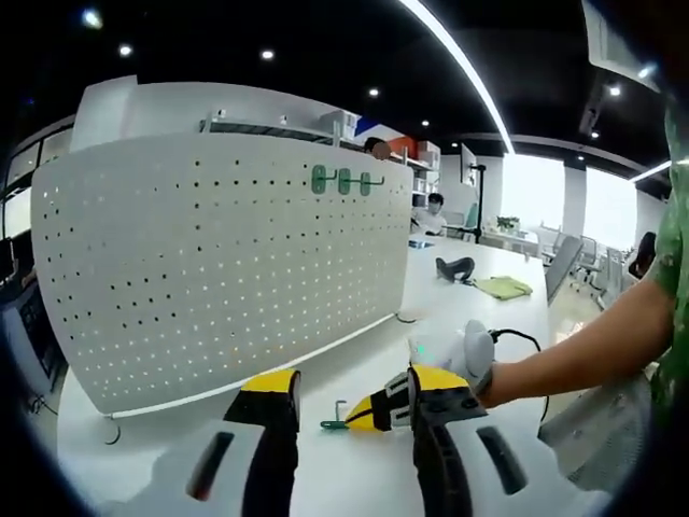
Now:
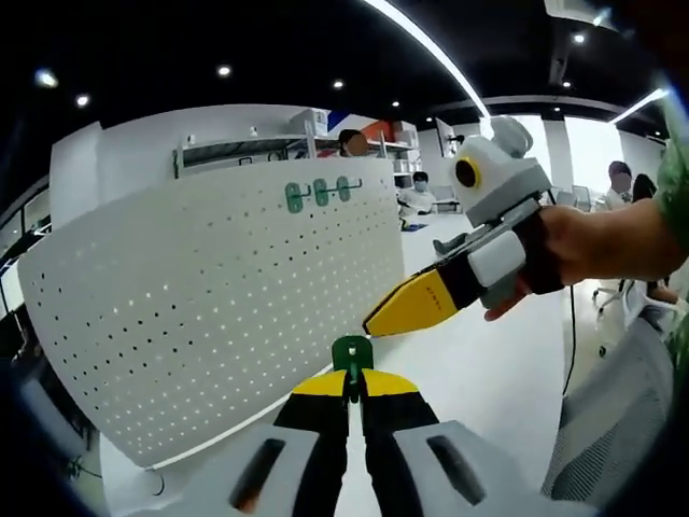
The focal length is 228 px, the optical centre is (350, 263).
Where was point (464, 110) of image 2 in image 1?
[490, 142]
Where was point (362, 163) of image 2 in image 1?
[387, 165]
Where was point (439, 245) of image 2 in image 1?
[442, 263]
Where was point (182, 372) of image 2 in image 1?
[171, 320]
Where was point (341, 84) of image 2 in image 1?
[376, 93]
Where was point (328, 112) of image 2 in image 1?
[359, 117]
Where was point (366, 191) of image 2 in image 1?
[386, 191]
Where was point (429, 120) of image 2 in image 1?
[454, 145]
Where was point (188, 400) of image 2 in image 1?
[169, 351]
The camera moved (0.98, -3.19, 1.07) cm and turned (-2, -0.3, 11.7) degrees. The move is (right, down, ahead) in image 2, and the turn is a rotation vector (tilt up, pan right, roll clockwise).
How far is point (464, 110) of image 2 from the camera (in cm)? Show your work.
Same point in image 1: (490, 142)
Lens distortion: too large to triangulate
Depth ≈ 392.3 cm
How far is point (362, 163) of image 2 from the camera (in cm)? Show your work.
Same point in image 1: (387, 165)
Lens distortion: too large to triangulate
Depth ≈ 40.8 cm
